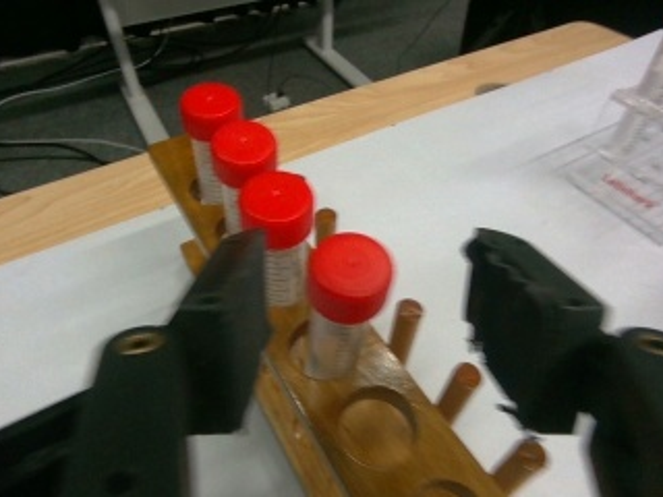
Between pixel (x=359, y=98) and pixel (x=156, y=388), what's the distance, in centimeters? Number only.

42.8

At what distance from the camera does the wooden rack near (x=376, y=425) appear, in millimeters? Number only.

131

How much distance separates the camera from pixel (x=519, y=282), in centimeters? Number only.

8.0

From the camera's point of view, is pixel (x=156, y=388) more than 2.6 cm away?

yes

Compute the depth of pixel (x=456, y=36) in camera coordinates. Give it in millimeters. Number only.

1955

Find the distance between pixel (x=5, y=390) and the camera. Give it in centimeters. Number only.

22.0

